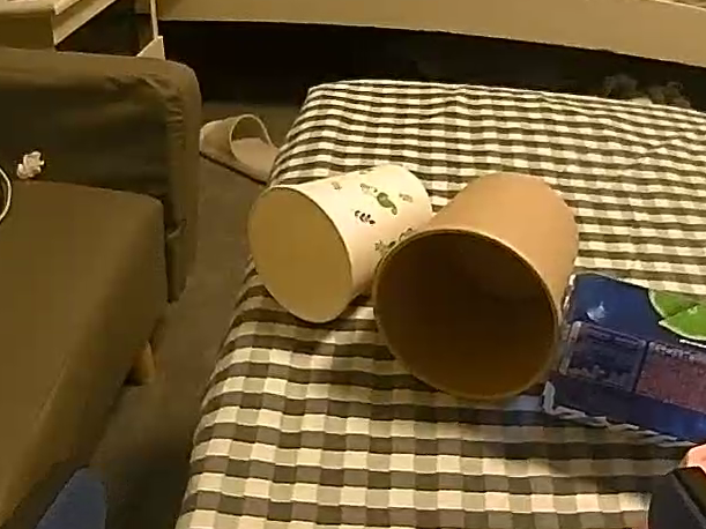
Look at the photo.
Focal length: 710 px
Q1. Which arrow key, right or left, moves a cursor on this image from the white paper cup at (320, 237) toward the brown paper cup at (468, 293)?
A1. right

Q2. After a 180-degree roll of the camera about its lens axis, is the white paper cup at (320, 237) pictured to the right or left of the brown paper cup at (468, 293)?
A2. right

